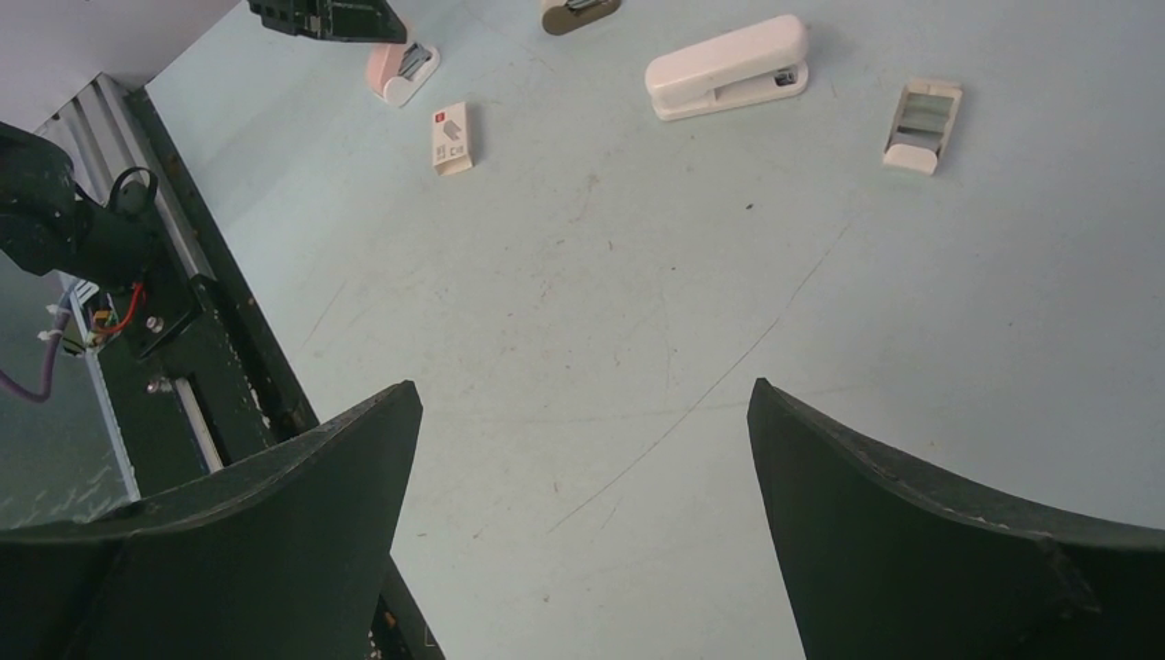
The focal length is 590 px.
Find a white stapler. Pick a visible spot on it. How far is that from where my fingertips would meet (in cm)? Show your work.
Where the fingertips would meet: pixel (581, 397), depth ≈ 14.9 cm
White stapler: pixel (742, 69), depth ≈ 37.9 cm
Ahead = object depth - fingertip depth = 37.9 - 14.9 = 23.0 cm
Right of the fingertips ≈ 10.1 cm
Down from the fingertips ≈ -18.4 cm
Total distance = √(ahead² + right² + down²) = √(23.0² + 10.1² + (-18.4)²) = 31.1 cm
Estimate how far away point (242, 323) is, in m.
0.498
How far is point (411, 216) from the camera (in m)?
0.472
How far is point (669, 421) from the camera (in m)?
0.357
